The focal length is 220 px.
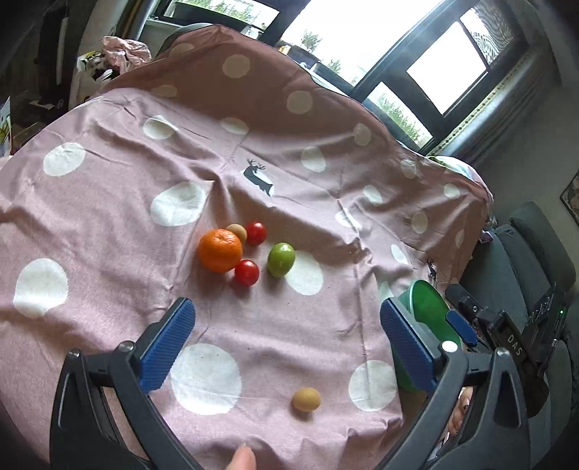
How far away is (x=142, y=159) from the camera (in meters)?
0.246

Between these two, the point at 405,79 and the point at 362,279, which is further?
the point at 405,79

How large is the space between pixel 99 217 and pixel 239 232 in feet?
0.557

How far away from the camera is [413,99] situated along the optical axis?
102.4cm

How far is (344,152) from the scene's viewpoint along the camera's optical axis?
1.797 ft

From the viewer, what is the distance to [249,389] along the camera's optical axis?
170mm

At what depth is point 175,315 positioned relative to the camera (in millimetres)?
87

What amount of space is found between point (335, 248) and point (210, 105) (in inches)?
16.67

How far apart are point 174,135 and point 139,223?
0.604 feet

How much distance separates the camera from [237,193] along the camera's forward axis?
0.283m

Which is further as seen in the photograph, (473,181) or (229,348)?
(473,181)

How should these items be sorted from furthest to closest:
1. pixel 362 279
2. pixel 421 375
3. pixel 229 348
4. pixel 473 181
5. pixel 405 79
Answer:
1. pixel 405 79
2. pixel 473 181
3. pixel 362 279
4. pixel 229 348
5. pixel 421 375

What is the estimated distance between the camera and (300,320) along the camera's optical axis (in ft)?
0.838

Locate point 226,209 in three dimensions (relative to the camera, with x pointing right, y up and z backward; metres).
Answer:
(-0.080, 0.034, -0.270)

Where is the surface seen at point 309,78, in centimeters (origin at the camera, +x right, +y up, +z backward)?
(4.9, 41.0, -46.7)

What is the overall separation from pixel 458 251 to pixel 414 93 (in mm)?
1009

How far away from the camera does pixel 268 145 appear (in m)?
0.458
